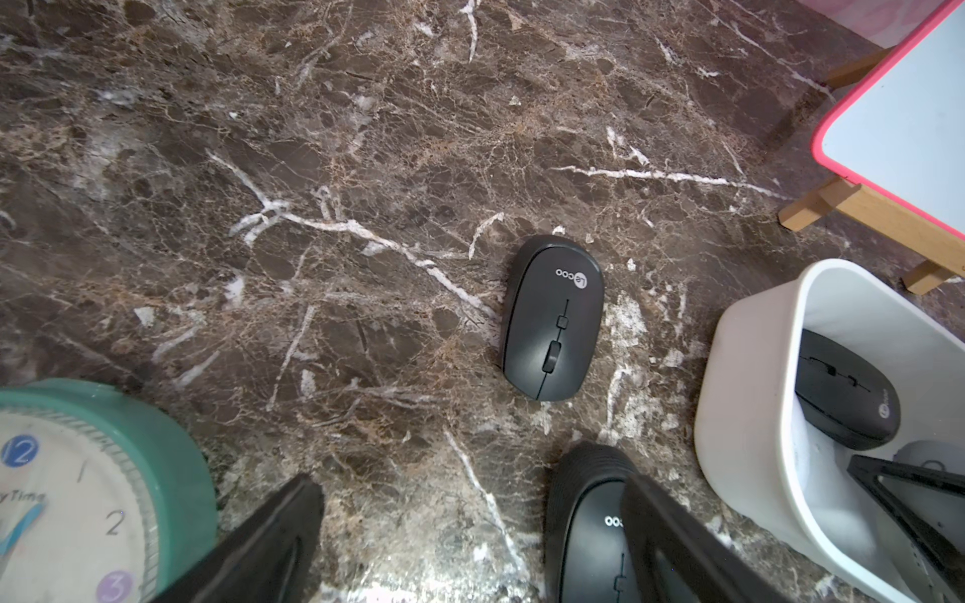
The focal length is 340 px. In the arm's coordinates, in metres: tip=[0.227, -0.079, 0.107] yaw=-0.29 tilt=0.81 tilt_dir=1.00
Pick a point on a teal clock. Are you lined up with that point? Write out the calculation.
Teal clock: at (79, 471)
Where the gripper would land if it went straight down: (423, 453)
Offset right in the picture ≈ -0.131 m
Offset up in the picture ≈ 0.001 m
Picture right, in the arm's axes = (cos(yaw), sin(yaw)) = (cos(-0.29), sin(-0.29)) = (0.958, -0.286)
Picture up, in the arm's axes = (-sin(yaw), cos(yaw)) = (0.286, 0.958)
Move = offset right × picture right + offset up × picture up = -0.131 × (0.958, -0.286) + 0.001 × (0.286, 0.958) = (-0.125, 0.038) m
New position = tip + move = (0.227, -0.079) + (-0.125, 0.038) = (0.102, -0.041) m
Length of the move = √((-0.125)² + 0.038²) = 0.131 m
Lined up (within 0.02 m)? 0.131 ≥ 0.02, so no
